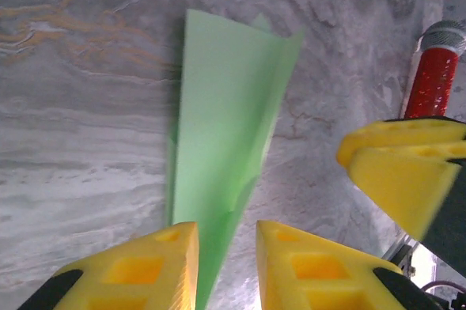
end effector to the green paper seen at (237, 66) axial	9.9 cm
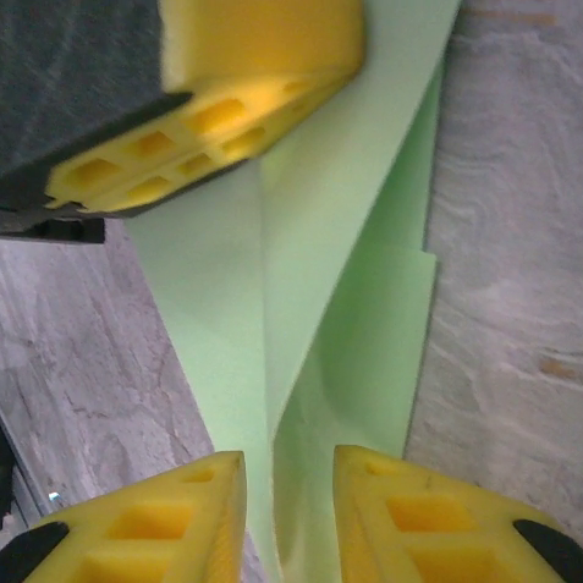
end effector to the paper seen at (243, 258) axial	4.2 cm
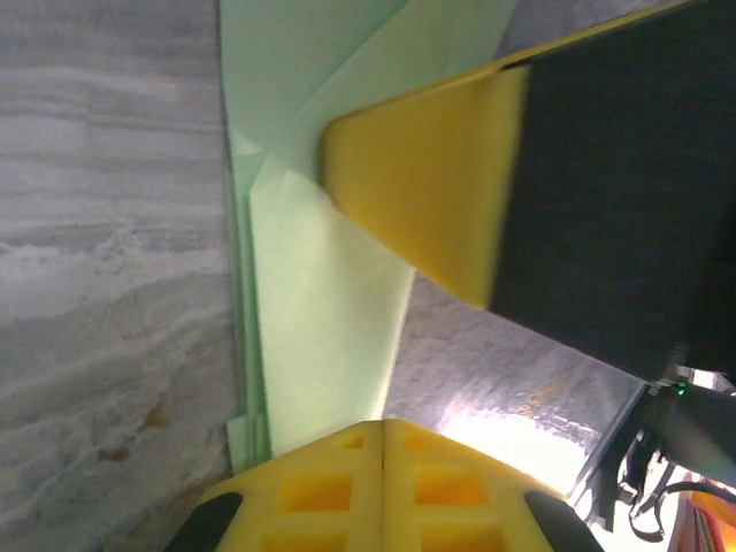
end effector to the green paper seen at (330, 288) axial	1.8 cm
